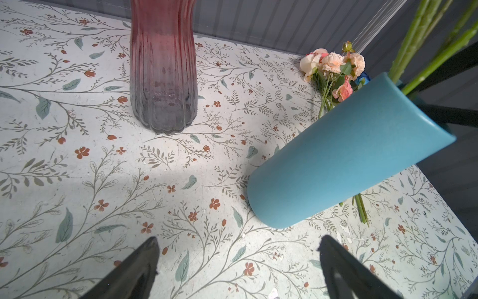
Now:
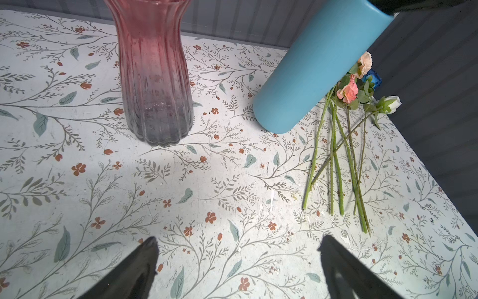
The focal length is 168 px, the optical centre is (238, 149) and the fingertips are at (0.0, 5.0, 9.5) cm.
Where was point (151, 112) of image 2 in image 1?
[159, 101]
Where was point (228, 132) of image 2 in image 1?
[230, 124]
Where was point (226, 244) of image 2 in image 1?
[231, 229]
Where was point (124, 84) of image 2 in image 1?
[134, 72]
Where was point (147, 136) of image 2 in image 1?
[153, 123]
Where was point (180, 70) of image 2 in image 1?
[190, 62]
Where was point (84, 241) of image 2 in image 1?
[87, 223]
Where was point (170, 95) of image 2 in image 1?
[178, 85]
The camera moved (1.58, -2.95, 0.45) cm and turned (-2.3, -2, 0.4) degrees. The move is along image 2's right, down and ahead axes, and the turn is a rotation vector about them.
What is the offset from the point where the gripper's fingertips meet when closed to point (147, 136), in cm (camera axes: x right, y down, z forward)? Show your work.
Match in image 1: (153, 123)
Lens distortion: small
With the camera's turn undone = (153, 123) rotated by (2.3, 2, -0.4) degrees = (159, 117)
Disparity in y = 117 − 136 = -19 px
Pixels from centre = 117 − 149 = -32 px
Depth = (focal length × move down − pixels from centre × move ahead) / disparity = (168 × (-2.95) − (-32) × 0.45) / (-19) = (-495.6 − (-14.4)) / (-19) = -481.2 / (-19) = 25.3 cm
Right of the camera ≈ -13.8 cm
Down from the camera ≈ -1.8 cm
From the fingertips = (right, down, depth) − fingertips = (-13.8, -1.8, 25.3) − (0.0, 5.0, 9.5) = (-13.8, -6.8, 15.8) cm
Between the fingers? no
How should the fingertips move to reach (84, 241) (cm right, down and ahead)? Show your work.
Match in image 1: (87, 223)
Lens distortion: small
With the camera's turn undone = (87, 223) rotated by (2.3, 2, -0.4) degrees = (100, 214)
Disparity in y = 214 − 241 = -27 px
Pixels from centre = 214 − 149 = 65 px
Depth = (focal length × move down − pixels from centre × move ahead) / disparity = (168 × (-2.95) − 65 × 0.45) / (-27) = (-495.6 − 29.25) / (-27) = -524.85 / (-27) = 19.4 cm
Right of the camera ≈ -18.0 cm
Down from the camera ≈ 10.0 cm
From the fingertips = (right, down, depth) − fingertips = (-18.0, 10.0, 19.4) − (0.0, 5.0, 9.5) = (-18.0, 5.0, 9.9) cm
Between the fingers? no
